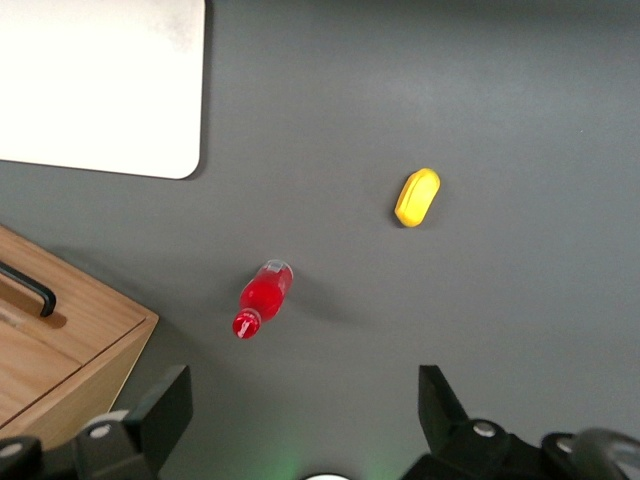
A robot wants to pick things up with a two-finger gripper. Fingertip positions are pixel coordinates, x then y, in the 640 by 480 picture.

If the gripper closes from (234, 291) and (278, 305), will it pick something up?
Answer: No

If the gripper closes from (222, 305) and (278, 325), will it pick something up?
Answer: Yes

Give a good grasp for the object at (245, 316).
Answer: [[231, 306], [269, 326]]

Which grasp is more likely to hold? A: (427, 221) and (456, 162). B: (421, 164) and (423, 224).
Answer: B

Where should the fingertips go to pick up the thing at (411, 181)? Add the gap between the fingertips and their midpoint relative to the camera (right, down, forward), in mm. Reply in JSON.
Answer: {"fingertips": [[400, 225], [430, 167]], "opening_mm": 90, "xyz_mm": [128, -61, 542]}

